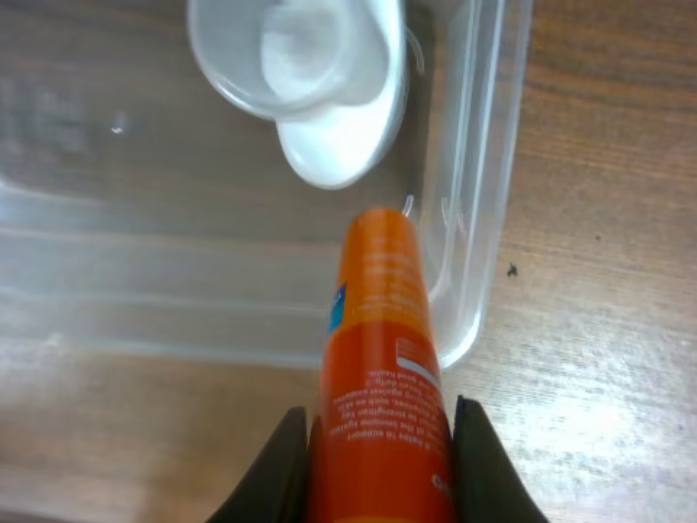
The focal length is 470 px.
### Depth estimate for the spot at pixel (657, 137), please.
21.1 centimeters

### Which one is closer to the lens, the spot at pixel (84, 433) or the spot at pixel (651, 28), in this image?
the spot at pixel (651, 28)

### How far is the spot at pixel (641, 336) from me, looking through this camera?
23.9 centimeters

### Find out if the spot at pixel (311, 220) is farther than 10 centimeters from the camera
yes

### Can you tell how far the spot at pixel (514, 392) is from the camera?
25.5 centimeters

